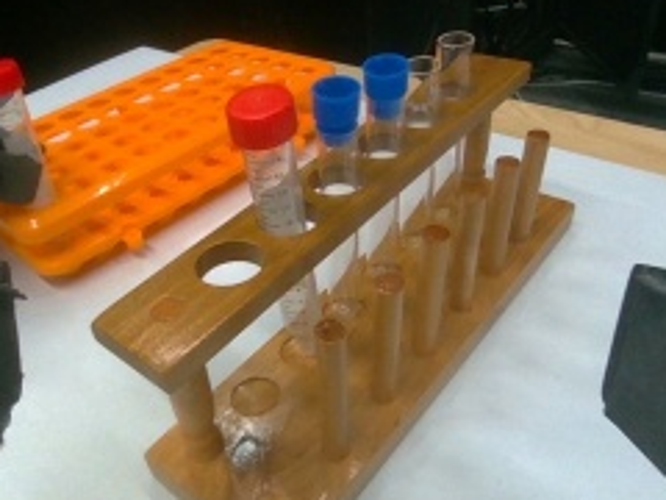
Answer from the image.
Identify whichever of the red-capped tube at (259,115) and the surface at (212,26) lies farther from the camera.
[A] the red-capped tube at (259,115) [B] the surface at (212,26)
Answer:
B
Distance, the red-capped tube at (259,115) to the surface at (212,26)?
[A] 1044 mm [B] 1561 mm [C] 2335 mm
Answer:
B
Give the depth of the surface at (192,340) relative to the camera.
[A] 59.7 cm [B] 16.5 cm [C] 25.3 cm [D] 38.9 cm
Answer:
B
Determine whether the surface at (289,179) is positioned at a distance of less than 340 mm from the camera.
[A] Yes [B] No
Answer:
A
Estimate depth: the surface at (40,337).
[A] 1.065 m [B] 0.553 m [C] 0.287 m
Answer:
C
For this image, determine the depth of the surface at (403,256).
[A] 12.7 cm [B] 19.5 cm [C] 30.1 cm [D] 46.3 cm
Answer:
C
